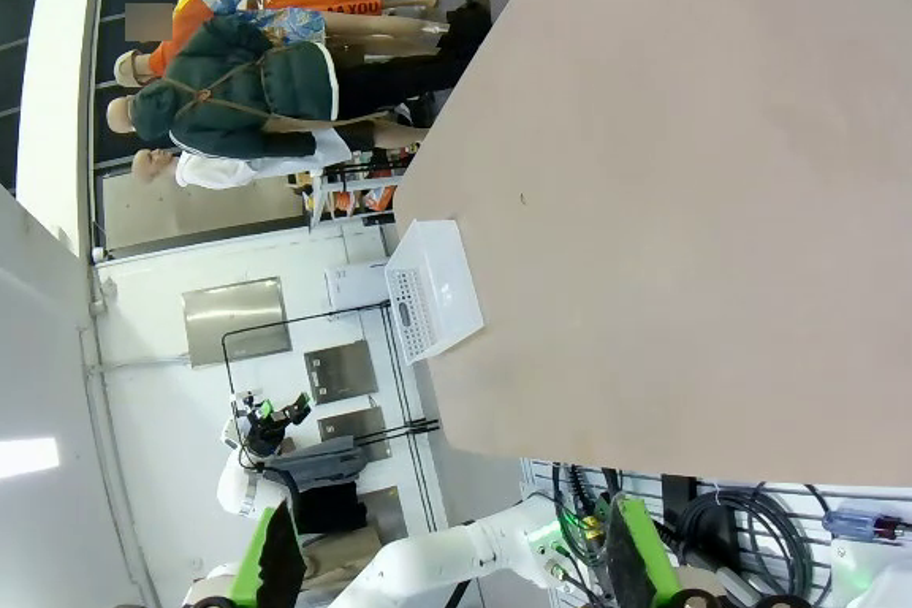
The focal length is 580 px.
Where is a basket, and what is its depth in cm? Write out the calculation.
Position in the image: (434, 288)
Opposite edges: (413, 224), (447, 349)
Size in pixels = √((447 - 413)² + (349 - 224)²) = 130 px
Physical size ≈ 24.3 cm
Distance from the camera = focal length × physical size / size in pixels = 580 × 24.3 / 130 = 108.4 cm
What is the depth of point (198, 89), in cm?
179.3
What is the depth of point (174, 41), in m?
1.854
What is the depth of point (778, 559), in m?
0.586
